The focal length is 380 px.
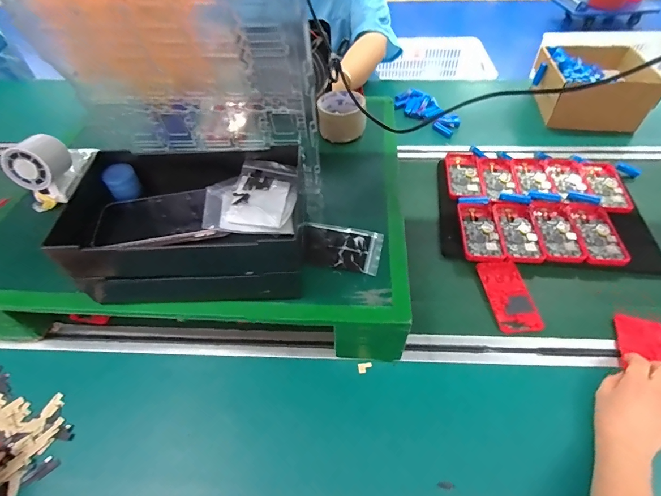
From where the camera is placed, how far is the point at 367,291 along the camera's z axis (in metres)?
0.462

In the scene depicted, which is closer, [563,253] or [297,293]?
[297,293]

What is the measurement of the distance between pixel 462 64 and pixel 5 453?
2239mm

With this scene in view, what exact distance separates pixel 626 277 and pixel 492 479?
368 mm

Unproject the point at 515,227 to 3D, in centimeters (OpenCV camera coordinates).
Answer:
(31.3, -3.5, 64.0)

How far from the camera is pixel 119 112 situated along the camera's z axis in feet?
1.427

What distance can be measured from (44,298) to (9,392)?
0.154 m

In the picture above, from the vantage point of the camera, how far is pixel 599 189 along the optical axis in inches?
27.01

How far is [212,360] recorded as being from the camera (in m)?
0.533

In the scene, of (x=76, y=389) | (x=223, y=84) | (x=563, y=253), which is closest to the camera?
(x=223, y=84)

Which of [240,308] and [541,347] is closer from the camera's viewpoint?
[240,308]

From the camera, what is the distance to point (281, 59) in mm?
363

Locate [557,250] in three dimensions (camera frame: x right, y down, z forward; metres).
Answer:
(0.364, 0.004, 0.605)

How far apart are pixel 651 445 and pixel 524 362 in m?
0.144

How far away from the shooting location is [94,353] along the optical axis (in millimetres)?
535

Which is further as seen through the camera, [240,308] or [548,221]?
[548,221]

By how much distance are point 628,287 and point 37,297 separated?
32.38 inches

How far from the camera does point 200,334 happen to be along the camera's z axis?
1.801 feet

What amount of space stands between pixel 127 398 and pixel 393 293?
14.83 inches

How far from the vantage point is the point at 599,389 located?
18.51 inches

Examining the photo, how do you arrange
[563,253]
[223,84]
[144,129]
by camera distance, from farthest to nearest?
[563,253], [144,129], [223,84]

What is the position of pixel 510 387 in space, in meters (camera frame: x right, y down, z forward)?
(0.241, 0.187, 0.506)

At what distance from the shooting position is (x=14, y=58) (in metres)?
1.252
